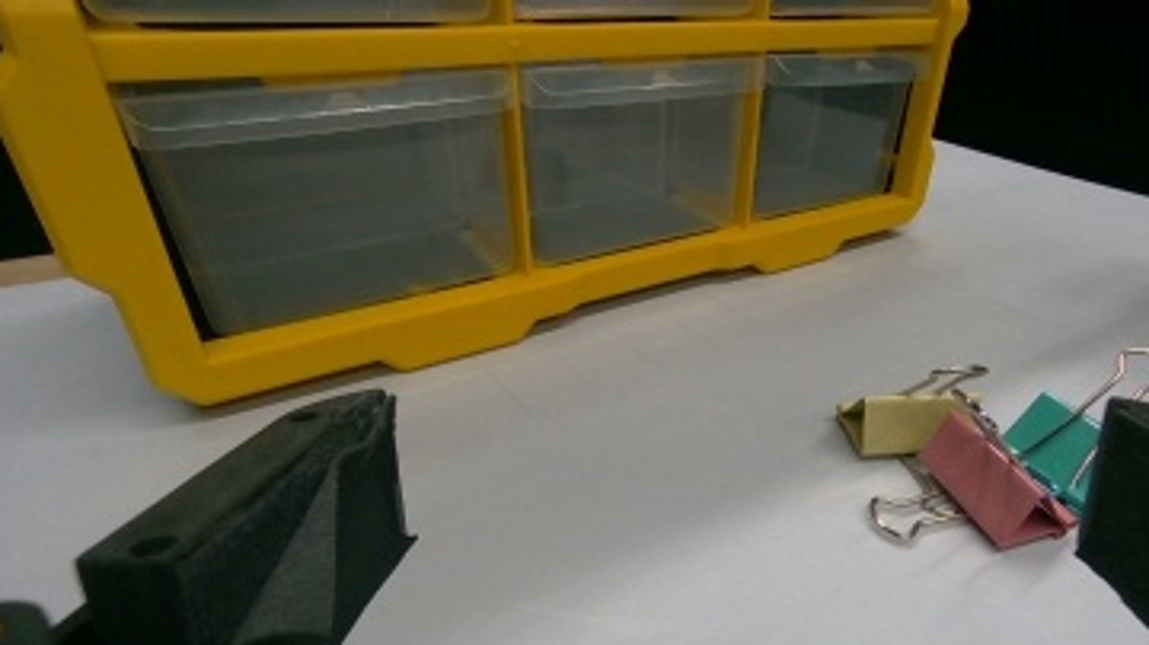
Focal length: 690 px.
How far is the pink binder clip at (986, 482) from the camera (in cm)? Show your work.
Physical size: about 2.0 cm
Endpoints: (962, 504), (1012, 460)
Size in the image = sqrt((1012 - 962)^2 + (504 - 460)^2) = 67 px
Distance = focal length * physical size / size in the image = 690 * 2.0 / 67 = 20.6 cm
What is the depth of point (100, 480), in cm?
21.0
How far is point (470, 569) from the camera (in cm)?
18.7
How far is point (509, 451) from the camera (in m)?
0.23
